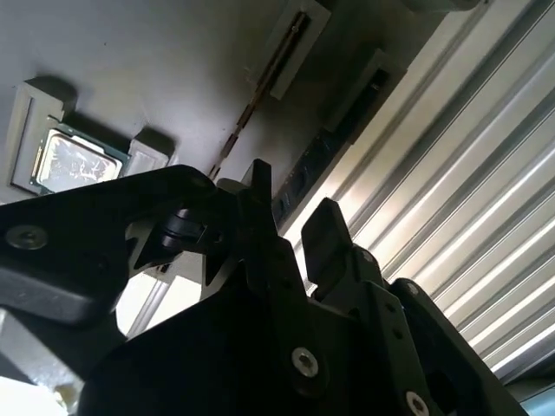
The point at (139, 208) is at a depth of 9 centimetres.
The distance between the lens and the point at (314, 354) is 7 centimetres.
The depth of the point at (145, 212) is 9 centimetres.
